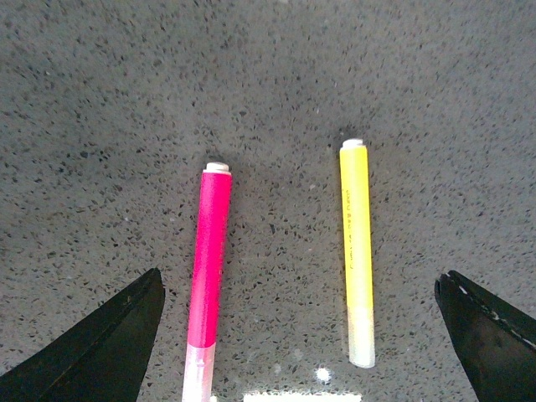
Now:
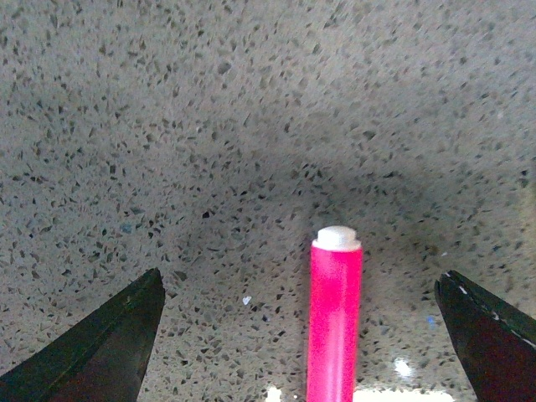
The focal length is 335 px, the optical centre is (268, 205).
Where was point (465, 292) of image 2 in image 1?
on the gripper
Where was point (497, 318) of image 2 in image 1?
on the gripper
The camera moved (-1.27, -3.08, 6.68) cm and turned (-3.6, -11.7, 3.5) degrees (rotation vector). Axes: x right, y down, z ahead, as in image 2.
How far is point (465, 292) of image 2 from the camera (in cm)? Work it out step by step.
In image 1: it moves with the camera, so can't triangulate
Depth by eye: about 8.7 cm
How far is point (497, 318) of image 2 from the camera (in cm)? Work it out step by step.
In image 1: it moves with the camera, so can't triangulate
Depth by eye: about 7.5 cm
